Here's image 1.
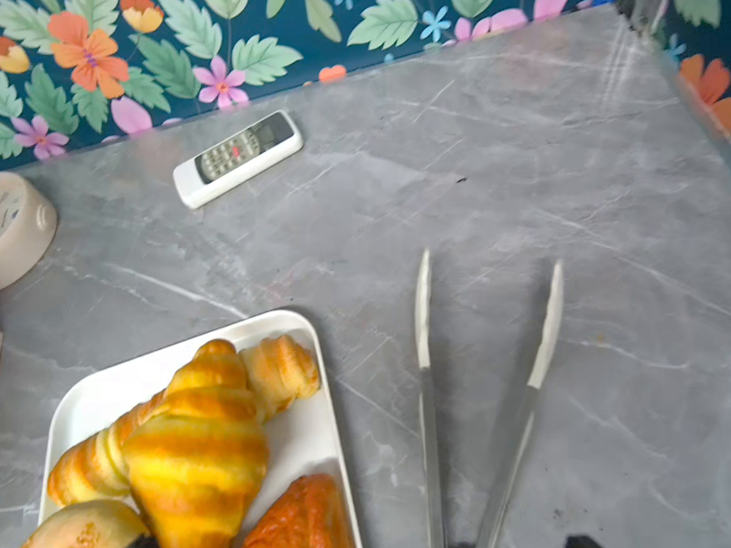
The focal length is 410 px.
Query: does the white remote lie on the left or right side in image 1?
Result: left
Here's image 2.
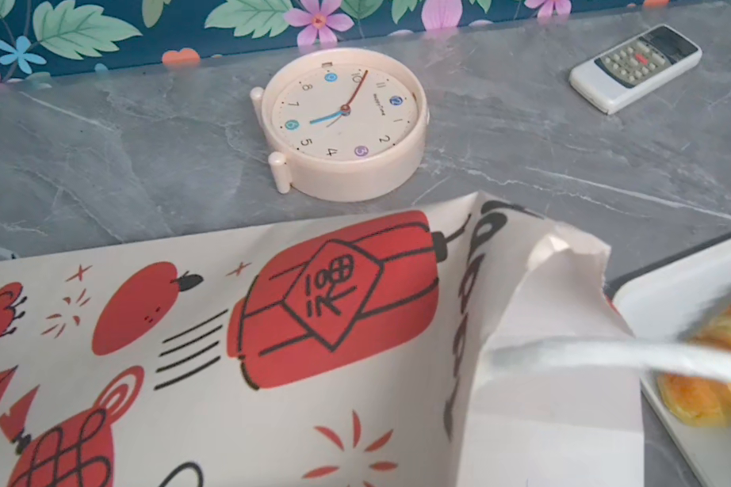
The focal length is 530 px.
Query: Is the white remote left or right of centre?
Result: right
